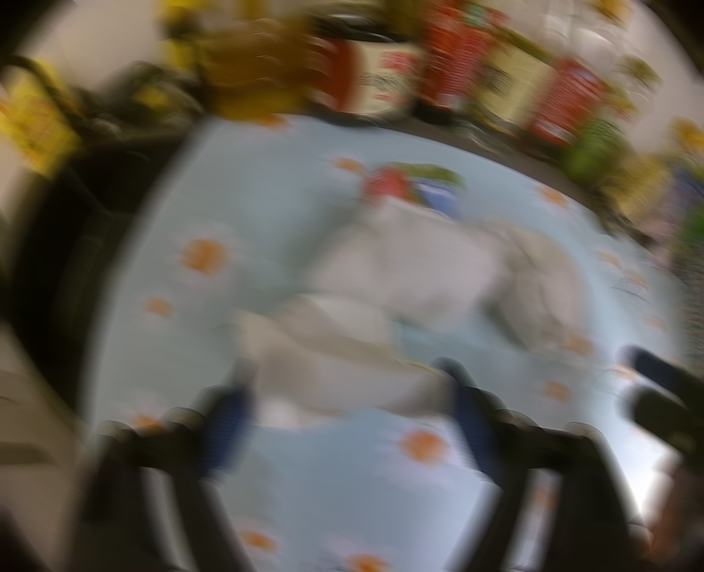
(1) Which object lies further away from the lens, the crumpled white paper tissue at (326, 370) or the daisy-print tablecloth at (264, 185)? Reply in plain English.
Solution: Probably the daisy-print tablecloth.
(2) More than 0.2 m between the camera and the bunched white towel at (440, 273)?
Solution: No
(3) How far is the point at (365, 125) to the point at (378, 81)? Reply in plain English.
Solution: About 0.05 m, straight-line.
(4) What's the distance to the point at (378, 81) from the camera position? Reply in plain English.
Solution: Its depth is about 0.17 m.
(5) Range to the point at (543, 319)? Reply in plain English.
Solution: 0.13 m, roughly.
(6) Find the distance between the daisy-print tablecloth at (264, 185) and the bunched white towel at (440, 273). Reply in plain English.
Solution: Estimated: 0.16 m.
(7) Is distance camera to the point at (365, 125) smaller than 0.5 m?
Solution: Yes
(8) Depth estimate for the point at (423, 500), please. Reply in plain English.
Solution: Somewhere near 0.13 m.
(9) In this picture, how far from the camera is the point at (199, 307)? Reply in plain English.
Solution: Close to 0.16 m.
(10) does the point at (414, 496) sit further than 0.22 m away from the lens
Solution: No
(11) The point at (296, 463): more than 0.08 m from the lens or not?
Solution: Yes
